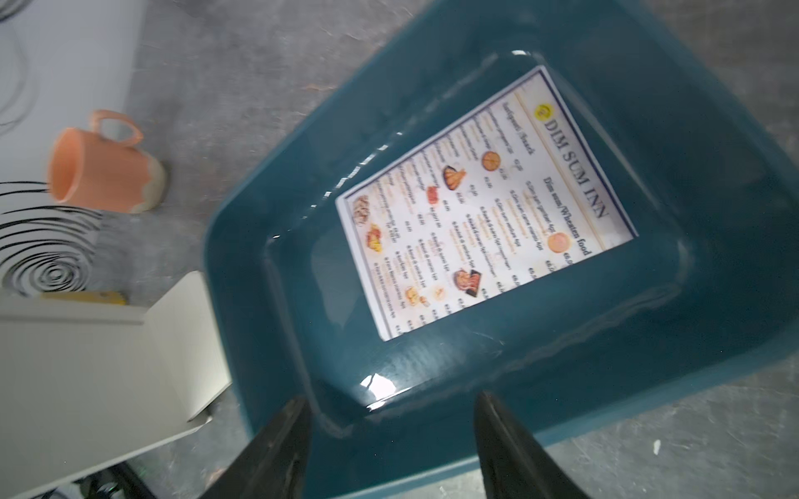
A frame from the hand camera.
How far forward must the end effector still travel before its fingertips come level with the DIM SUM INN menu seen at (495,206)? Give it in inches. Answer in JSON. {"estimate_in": 6.0}
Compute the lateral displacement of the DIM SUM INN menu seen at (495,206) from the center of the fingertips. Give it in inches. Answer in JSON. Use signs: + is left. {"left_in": -3.2}
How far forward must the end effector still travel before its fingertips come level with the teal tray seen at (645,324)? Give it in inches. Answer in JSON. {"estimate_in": 3.2}
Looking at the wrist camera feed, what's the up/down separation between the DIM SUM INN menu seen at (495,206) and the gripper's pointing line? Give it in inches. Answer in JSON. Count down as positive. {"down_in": -0.6}
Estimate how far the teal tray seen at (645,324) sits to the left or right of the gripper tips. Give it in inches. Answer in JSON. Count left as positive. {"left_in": -6.4}
